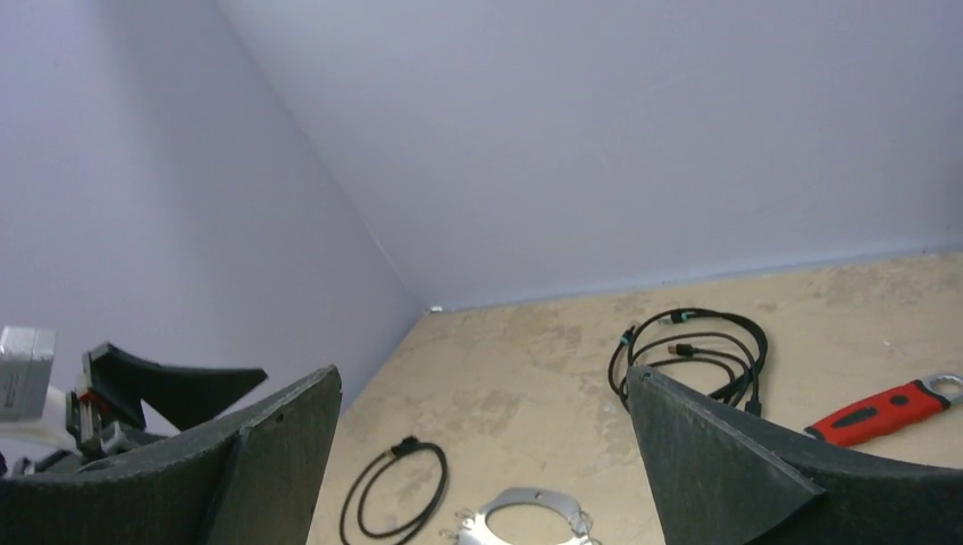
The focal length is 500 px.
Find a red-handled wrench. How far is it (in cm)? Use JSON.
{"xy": [907, 403], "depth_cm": 43.1}
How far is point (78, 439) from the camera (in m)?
0.291
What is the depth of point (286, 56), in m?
0.879
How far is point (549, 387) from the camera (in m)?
0.705
